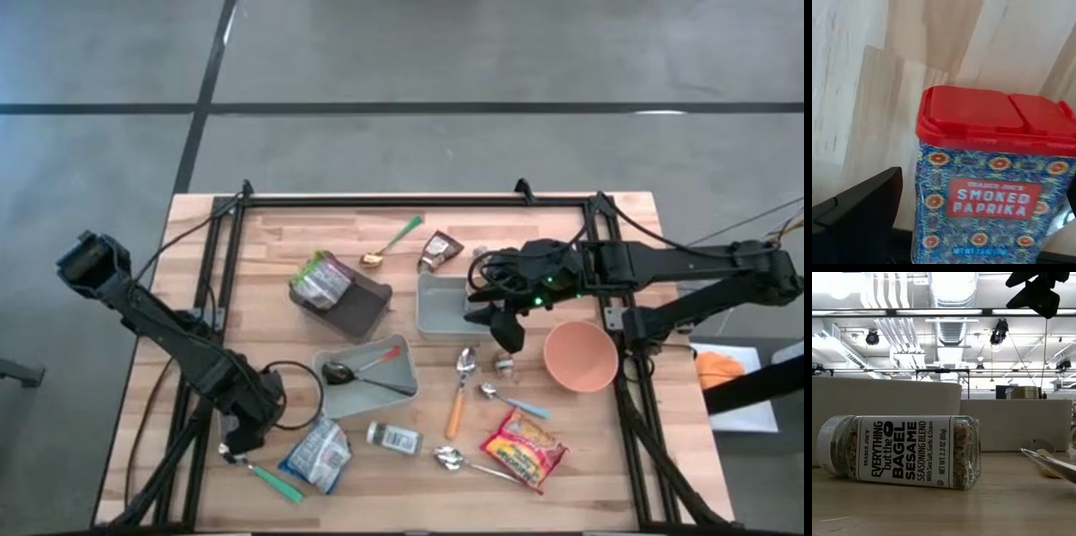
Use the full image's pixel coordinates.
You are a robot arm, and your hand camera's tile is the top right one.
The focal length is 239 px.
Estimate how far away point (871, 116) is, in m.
0.122
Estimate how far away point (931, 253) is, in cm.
10.8
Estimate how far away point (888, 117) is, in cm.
12.4
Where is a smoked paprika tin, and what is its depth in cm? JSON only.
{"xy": [999, 176], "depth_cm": 8.9}
